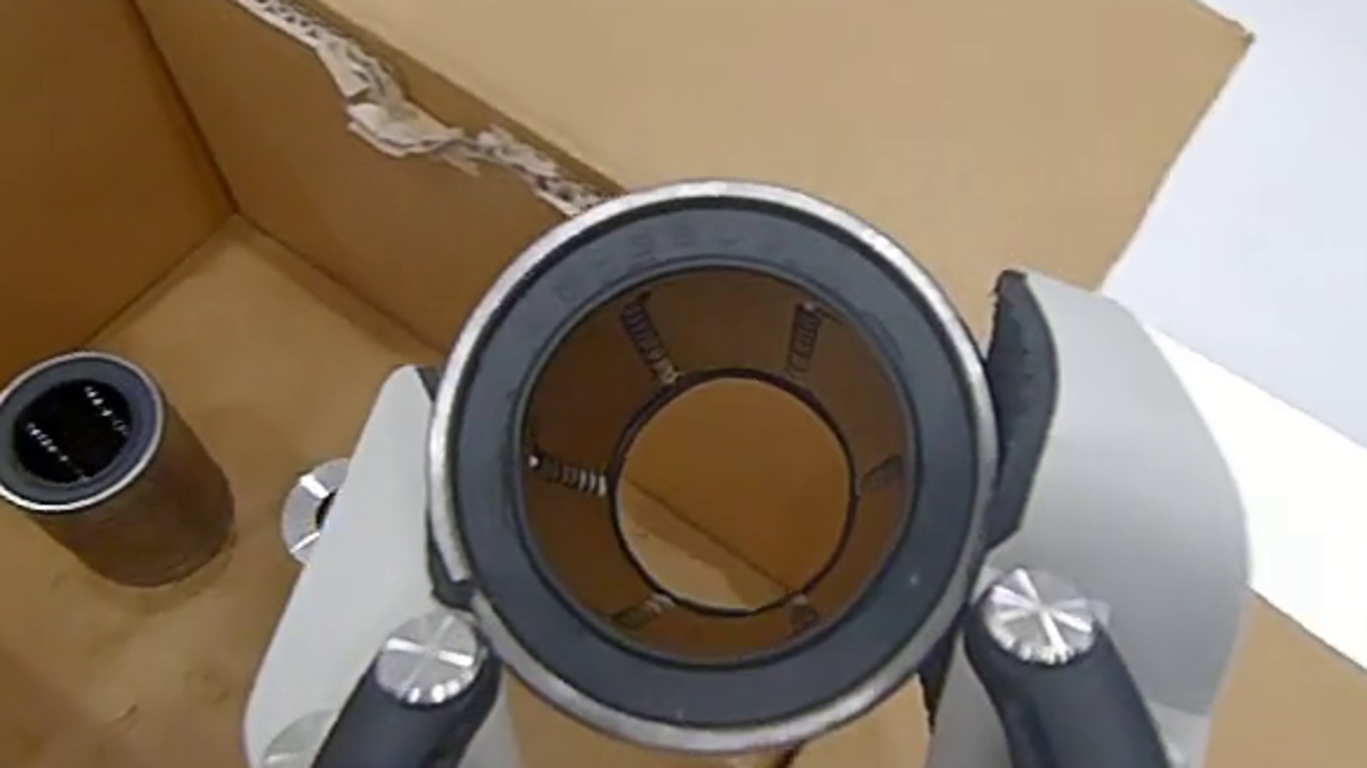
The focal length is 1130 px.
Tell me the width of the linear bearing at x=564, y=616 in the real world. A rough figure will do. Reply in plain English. To fit around the linear bearing at x=564, y=616, the fingers should spread 5 cm.
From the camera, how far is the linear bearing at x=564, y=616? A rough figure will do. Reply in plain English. In this image, the depth of the linear bearing at x=564, y=616 is roughly 10 cm.
